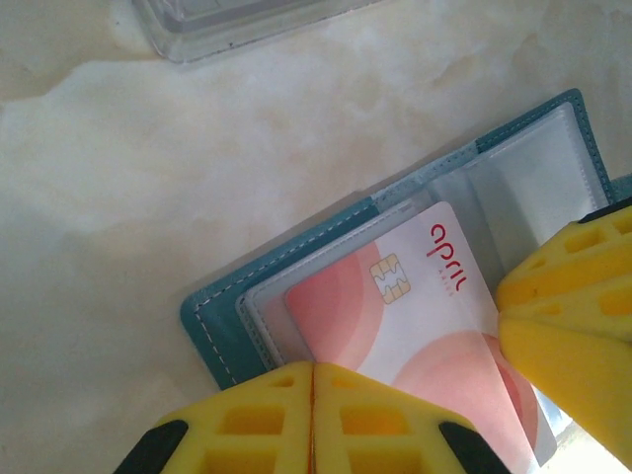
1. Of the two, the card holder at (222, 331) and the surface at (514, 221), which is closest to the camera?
The card holder at (222, 331) is the nearer one.
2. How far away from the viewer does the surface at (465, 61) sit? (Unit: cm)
About 12.8 cm.
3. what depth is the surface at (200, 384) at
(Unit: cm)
Roughly 9.0 cm.
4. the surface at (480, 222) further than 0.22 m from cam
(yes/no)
no
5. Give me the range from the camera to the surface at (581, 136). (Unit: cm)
13.5 cm, roughly.
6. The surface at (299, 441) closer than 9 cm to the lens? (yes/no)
yes
